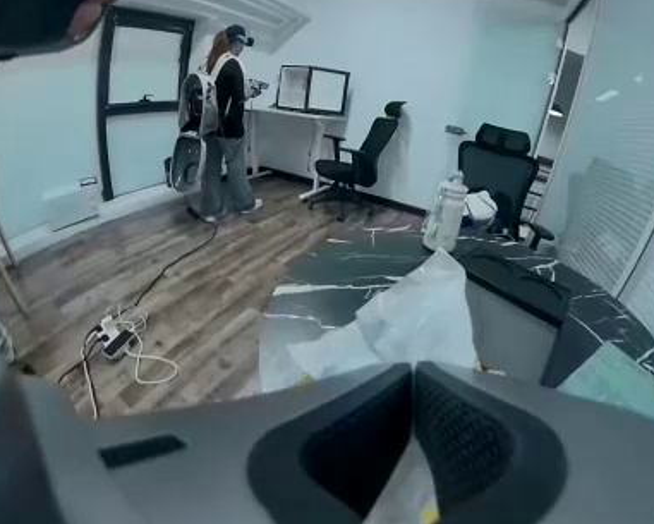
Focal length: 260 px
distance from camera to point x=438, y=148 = 87.8 inches.
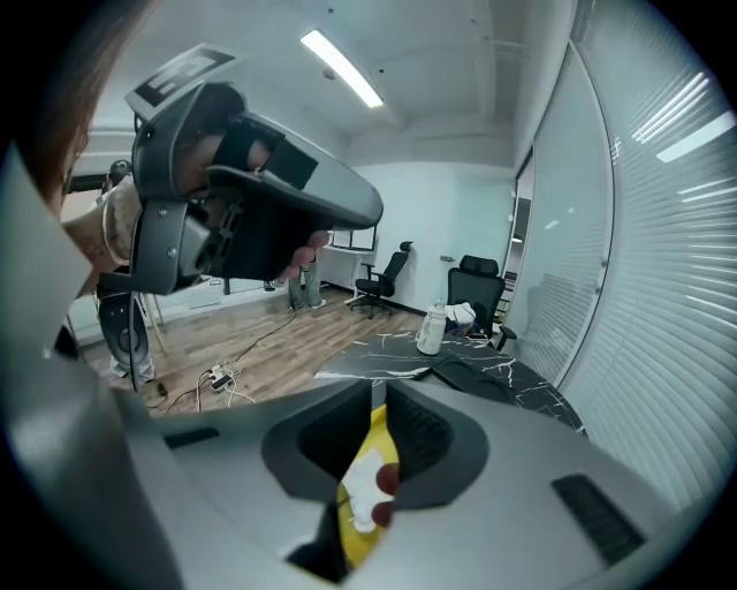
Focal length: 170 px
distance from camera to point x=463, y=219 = 86.3 inches.
